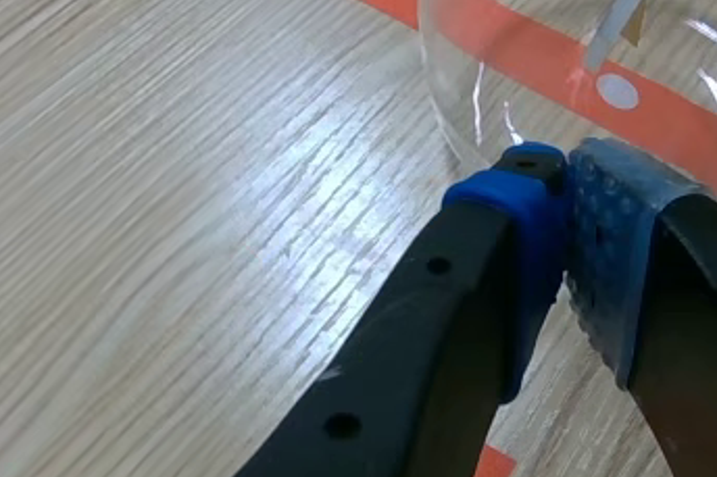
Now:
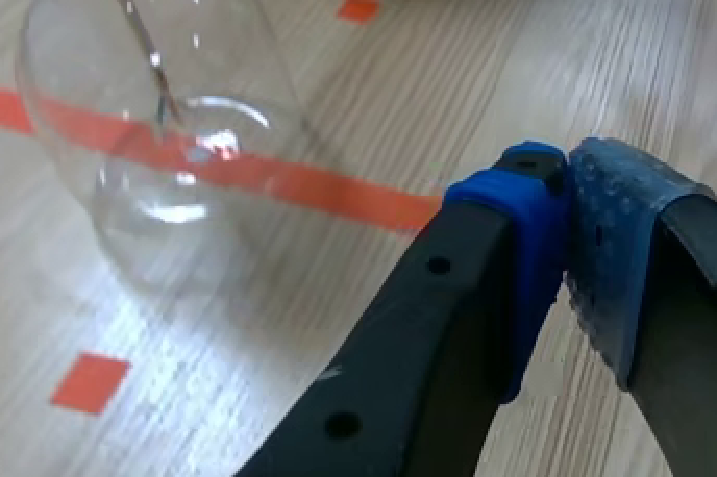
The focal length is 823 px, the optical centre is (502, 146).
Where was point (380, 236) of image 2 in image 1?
out of view
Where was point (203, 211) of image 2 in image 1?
hidden
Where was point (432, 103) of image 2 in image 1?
out of view
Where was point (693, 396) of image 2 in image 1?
on the gripper
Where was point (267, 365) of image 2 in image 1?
out of view
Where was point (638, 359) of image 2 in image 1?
on the gripper
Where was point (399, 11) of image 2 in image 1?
out of view
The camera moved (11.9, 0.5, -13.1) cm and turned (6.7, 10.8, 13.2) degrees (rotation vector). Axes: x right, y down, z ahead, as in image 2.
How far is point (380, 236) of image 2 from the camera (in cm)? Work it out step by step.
In image 1: out of view, so can't triangulate
Depth ≈ 31.8 cm
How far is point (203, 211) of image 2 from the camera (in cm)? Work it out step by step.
In image 1: hidden, so can't triangulate
Depth ≈ 31.0 cm
